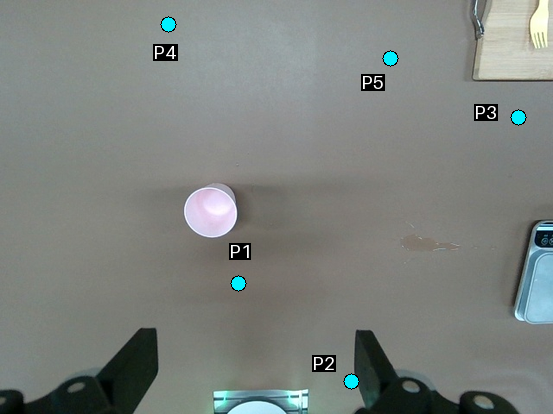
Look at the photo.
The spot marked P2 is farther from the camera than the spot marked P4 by 8.0 in.
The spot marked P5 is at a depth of 20.1 in.
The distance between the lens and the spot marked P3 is 21.5 in.
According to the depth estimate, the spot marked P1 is 24.2 in from the camera.
